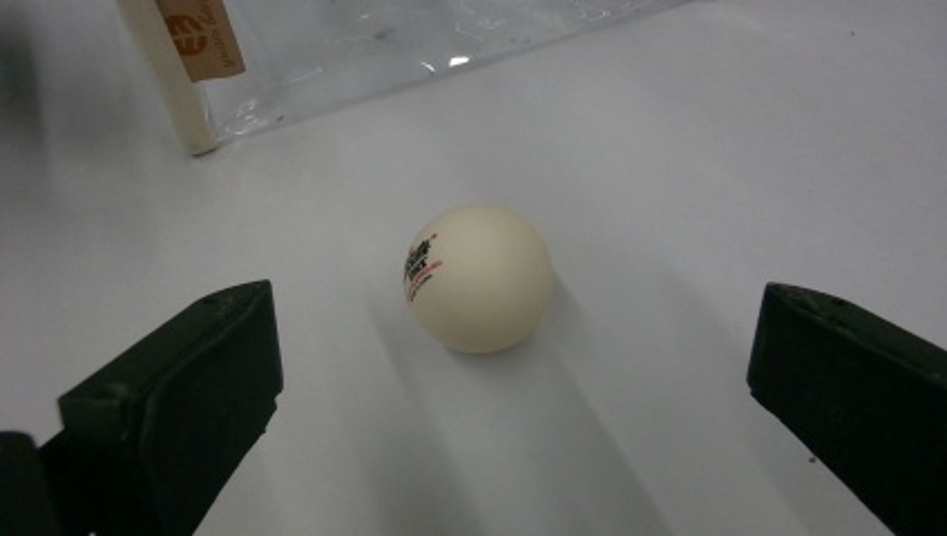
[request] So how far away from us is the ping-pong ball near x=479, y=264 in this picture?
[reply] 113 millimetres
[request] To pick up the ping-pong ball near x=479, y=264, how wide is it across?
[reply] 36 millimetres
